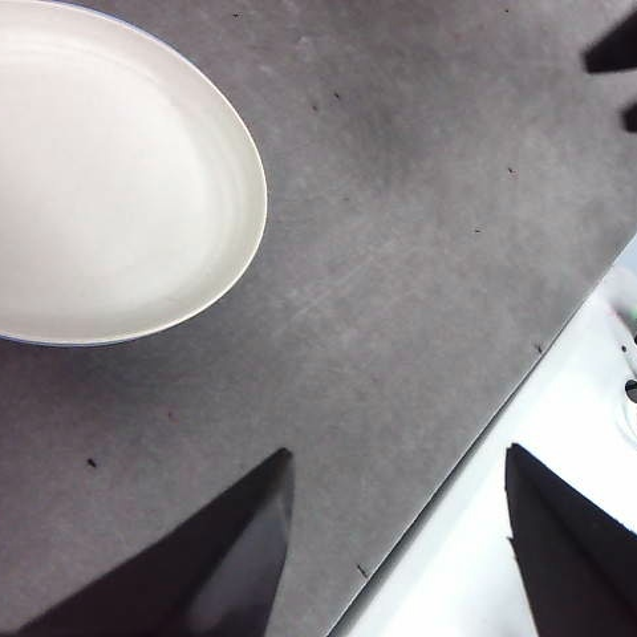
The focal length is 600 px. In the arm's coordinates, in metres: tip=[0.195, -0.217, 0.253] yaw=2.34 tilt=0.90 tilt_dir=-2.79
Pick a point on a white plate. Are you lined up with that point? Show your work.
White plate: at (118, 198)
Going straight down, the gripper lands at: (200, 549)
Offset right in the image ≈ -0.072 m
Offset up in the image ≈ 0.176 m
Image right, in the arm's axes = (cos(yaw), sin(yaw)) = (cos(2.34), sin(2.34)) = (-0.696, 0.718)
Image up, in the arm's axes = (-sin(yaw), cos(yaw)) = (-0.718, -0.696)
Move = offset right × image right + offset up × image up = -0.072 × (-0.696, 0.718) + 0.176 × (-0.718, -0.696) = (-0.076, -0.174) m
New position = tip + move = (0.195, -0.217) + (-0.076, -0.174) = (0.119, -0.391) m
Length of the move = √((-0.076)² + (-0.174)²) = 0.190 m
Lined up (within 0.02 m)? 0.190 ≥ 0.02, so no
